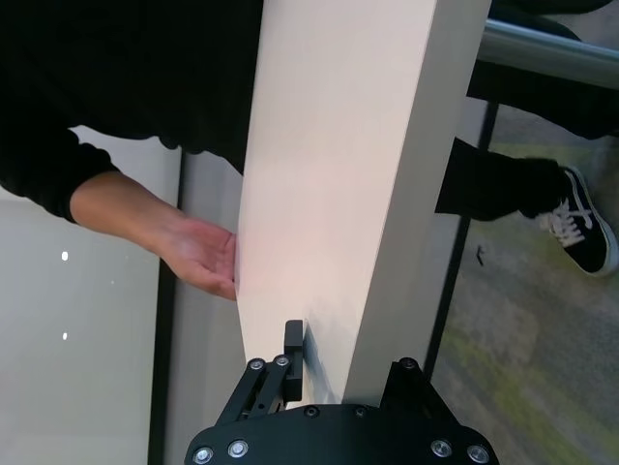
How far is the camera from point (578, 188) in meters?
0.88

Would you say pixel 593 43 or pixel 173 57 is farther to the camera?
pixel 593 43

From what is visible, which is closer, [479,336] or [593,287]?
[593,287]

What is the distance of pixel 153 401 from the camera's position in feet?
4.40

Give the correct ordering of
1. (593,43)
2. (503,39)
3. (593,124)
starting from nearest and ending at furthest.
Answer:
(503,39) → (593,124) → (593,43)

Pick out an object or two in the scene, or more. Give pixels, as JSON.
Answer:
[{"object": "tabletop", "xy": [338, 173]}]

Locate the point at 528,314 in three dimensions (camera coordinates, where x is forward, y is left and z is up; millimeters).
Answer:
(1054, -626, -218)

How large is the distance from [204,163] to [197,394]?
830mm

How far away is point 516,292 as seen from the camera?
1106mm

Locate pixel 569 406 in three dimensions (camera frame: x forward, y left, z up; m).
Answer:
(0.906, -0.637, -0.409)

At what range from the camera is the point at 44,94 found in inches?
20.15

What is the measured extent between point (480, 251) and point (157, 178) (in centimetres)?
107.6

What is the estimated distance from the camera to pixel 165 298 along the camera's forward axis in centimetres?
124.6

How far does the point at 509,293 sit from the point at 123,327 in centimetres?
123.6

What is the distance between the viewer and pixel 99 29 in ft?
1.48

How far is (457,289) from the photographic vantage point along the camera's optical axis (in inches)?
54.73

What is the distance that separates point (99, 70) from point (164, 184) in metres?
0.69

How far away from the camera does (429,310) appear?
4.843 feet
